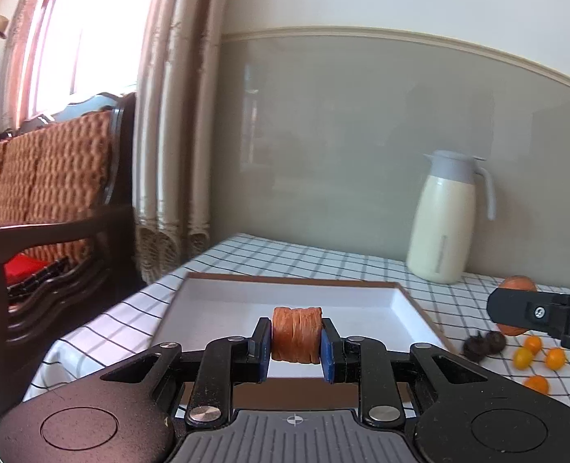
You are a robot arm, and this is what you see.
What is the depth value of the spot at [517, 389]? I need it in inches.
2.1 in
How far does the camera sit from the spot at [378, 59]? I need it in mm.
615 mm
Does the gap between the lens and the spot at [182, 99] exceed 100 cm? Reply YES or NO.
NO
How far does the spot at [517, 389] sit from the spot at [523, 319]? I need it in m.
0.063 m
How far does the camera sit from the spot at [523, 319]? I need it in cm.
10.0 cm
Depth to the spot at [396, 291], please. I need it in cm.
44.6 cm
